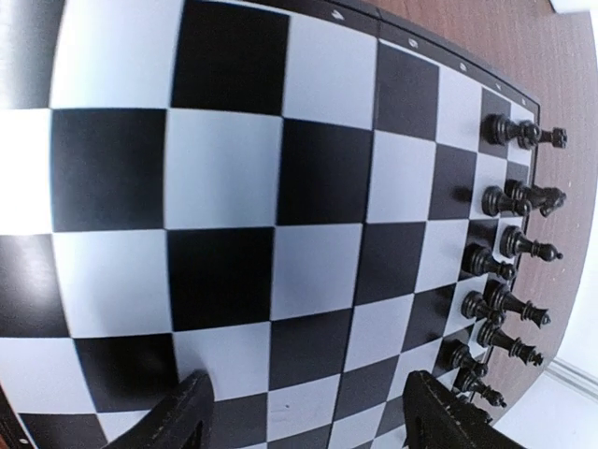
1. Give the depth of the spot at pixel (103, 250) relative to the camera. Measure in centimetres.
The depth is 7.1 centimetres.
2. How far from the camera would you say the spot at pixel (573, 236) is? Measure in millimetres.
284 millimetres, roughly.
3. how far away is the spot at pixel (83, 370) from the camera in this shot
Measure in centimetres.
I'd say 7.3 centimetres.
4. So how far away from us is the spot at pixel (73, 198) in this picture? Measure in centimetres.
Roughly 6.5 centimetres from the viewpoint.
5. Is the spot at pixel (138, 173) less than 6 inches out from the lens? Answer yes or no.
Yes.
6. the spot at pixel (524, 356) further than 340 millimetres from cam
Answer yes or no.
No.
